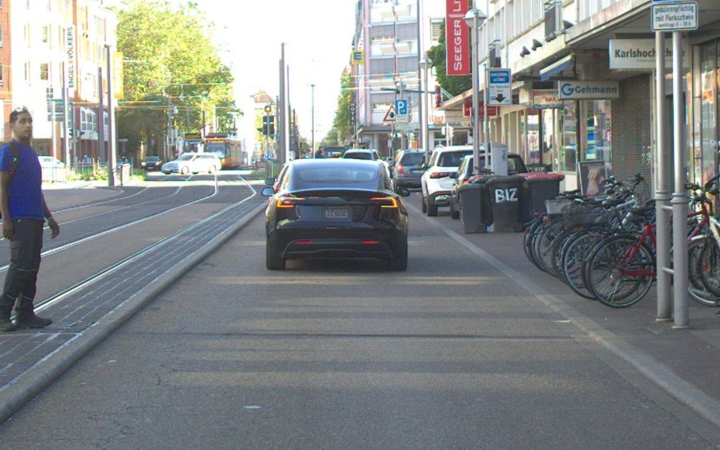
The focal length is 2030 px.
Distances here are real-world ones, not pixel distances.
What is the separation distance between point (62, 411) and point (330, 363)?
3518 mm

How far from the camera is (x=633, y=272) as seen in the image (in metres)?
19.7

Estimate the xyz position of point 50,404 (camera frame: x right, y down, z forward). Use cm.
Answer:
(-190, 110, 1255)

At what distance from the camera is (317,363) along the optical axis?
15230 millimetres

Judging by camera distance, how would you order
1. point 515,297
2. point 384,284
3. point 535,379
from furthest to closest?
point 384,284
point 515,297
point 535,379

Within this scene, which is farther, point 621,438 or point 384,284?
point 384,284

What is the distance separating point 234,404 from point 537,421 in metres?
1.95

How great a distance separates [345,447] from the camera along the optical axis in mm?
10917

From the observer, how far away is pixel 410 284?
79.5 feet

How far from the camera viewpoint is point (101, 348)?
15500 millimetres

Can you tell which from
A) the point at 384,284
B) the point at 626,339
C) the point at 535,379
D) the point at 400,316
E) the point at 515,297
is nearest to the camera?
the point at 535,379

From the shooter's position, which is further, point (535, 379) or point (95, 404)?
point (535, 379)

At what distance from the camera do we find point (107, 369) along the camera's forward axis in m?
14.6

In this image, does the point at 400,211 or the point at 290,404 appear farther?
the point at 400,211

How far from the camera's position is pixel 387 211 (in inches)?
998

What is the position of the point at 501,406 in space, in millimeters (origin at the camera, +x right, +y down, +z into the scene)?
(887, 1131, 12780)

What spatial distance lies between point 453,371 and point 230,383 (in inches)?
69.3

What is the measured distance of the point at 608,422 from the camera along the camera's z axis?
39.1 feet

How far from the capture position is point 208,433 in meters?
11.3

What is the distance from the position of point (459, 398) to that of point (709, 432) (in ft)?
6.43

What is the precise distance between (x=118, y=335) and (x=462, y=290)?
7.16 meters

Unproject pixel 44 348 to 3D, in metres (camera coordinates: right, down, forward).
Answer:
(-2.39, 0.93, 15.44)

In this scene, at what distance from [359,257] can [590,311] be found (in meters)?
5.90
